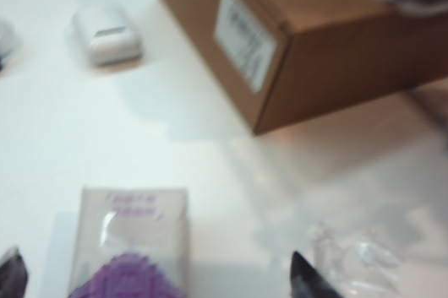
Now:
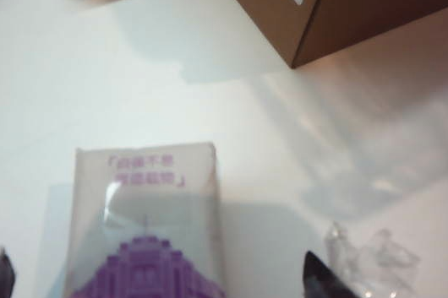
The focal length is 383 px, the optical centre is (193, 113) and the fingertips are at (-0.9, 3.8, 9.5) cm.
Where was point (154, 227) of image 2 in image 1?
[138, 247]
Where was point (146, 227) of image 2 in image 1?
[132, 246]
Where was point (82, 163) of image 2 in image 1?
[87, 197]
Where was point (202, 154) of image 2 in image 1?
[177, 197]
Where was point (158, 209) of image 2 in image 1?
[141, 234]
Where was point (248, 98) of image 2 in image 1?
[217, 156]
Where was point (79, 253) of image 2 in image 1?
[81, 262]
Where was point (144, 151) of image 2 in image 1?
[134, 192]
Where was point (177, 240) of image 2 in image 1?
[154, 256]
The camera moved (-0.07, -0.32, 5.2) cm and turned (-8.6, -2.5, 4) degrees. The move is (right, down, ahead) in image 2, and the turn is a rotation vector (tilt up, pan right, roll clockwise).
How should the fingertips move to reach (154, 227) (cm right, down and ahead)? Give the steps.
In image 1: (138, 247)
Lens distortion: small
Corrected for the turn = (138, 247) rotated by (8.6, 2.5, -4) degrees = (164, 188)
Parallax in y = 188 - 227 = -39 px
Pixels from centre = 188 - 113 = 75 px
Depth = (focal length × move down - pixels from centre × move ahead) / parallax = (383 × (-0.32) - 75 × 5.2) / (-39) = (-122.56 - 390) / (-39) = -512.56 / (-39) = 13.1 cm
Right of the camera = (x - centre x) × depth / focal length = (154 - 193) × 13.1 / 383 = -1.3 cm
Down from the camera = (y - centre y) × depth / focal length = (227 - 113) × 13.1 / 383 = 3.9 cm
Offset = (right, down, depth) - fingertips = (-1.3, 3.9, 13.1) - (-0.9, 3.8, 9.5) = (-0.4, 0.1, 3.6) cm
Between the fingers? no
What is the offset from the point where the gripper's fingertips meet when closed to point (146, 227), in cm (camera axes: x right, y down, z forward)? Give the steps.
In image 1: (132, 246)
Lens distortion: small
Corrected for the turn = (132, 246) rotated by (8.6, 2.5, -4) degrees = (158, 187)
Parallax in y = 187 - 227 = -40 px
Pixels from centre = 187 - 113 = 74 px
Depth = (focal length × move down - pixels from centre × move ahead) / parallax = (383 × (-0.32) - 74 × 5.2) / (-40) = (-122.56 - 384.8) / (-40) = -507.36 / (-40) = 12.7 cm
Right of the camera = (x - centre x) × depth / focal length = (146 - 193) × 12.7 / 383 = -1.6 cm
Down from the camera = (y - centre y) × depth / focal length = (227 - 113) × 12.7 / 383 = 3.8 cm
Offset = (right, down, depth) - fingertips = (-1.6, 3.8, 12.7) - (-0.9, 3.8, 9.5) = (-0.7, 0.0, 3.2) cm
Between the fingers? no
